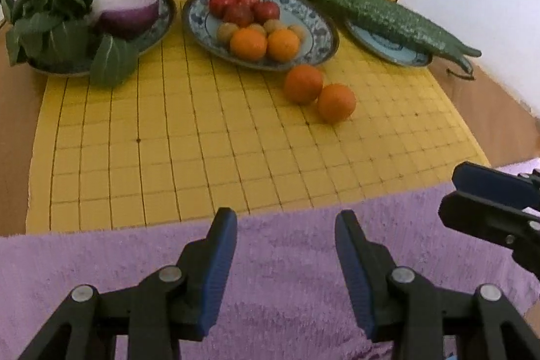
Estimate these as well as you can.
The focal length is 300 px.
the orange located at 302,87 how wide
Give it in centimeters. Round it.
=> About 3 centimeters.
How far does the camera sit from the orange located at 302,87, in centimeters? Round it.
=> About 26 centimeters.
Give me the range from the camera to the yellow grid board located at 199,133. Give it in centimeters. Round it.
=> About 23 centimeters.
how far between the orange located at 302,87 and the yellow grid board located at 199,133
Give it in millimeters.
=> About 96 millimeters.
